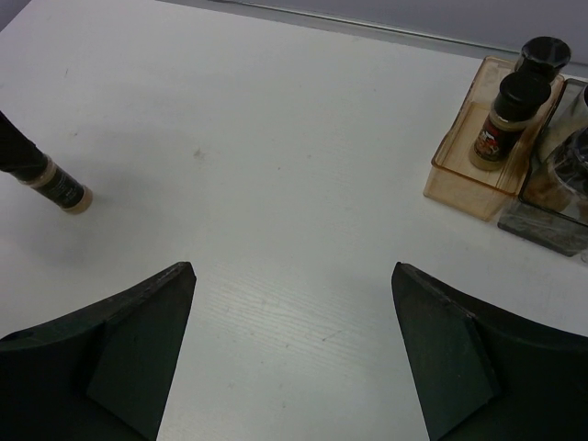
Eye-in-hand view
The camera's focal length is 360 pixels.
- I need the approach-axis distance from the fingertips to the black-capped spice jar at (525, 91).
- 20.7 cm from the fingertips.
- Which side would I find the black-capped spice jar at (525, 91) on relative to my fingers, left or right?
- Easy: right.
